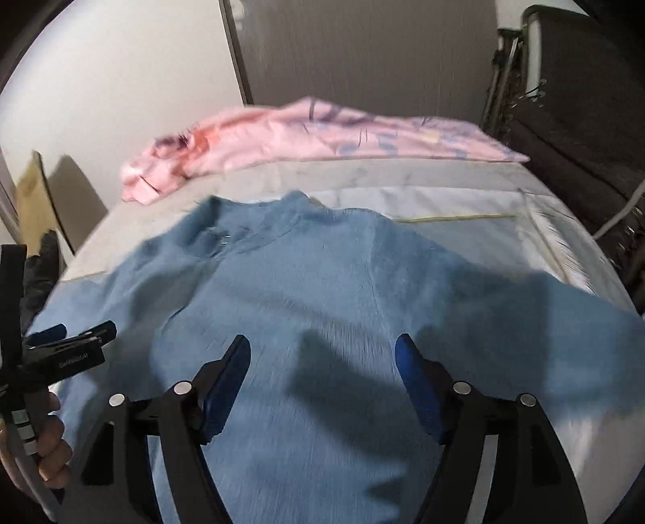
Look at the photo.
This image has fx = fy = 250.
<question>How far is the spot at (x=230, y=305) from where the picture was taken? Reply in plain English.</question>
<answer>Around 19.3 centimeters.</answer>
<question>What's the camera depth reading for the spot at (x=198, y=232)? Reply in plain English.</question>
<answer>Depth: 27.4 centimeters.</answer>
<question>Could you estimate how much farther the spot at (x=245, y=95) is from the camera than the spot at (x=359, y=432)? Reply in plain English.</question>
<answer>My estimate is 42.2 centimeters.</answer>
<question>What's the depth of the spot at (x=225, y=376) in this frame? Reply in plain English.</question>
<answer>8.2 centimeters from the camera.</answer>
